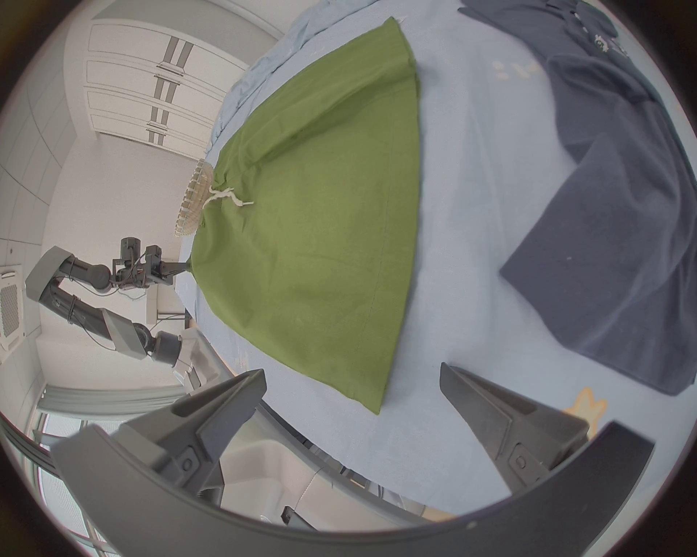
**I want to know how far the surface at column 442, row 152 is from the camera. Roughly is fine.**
10 centimeters

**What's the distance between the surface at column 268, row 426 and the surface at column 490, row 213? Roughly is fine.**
29 centimeters

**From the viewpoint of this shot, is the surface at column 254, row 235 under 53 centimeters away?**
yes

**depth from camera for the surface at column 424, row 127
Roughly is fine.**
11 centimeters

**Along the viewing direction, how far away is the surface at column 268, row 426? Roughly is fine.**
18 centimeters

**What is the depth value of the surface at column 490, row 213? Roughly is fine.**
8 centimeters

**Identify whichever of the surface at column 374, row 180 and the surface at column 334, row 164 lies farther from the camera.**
the surface at column 334, row 164

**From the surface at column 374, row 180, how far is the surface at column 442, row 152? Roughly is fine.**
5 centimeters

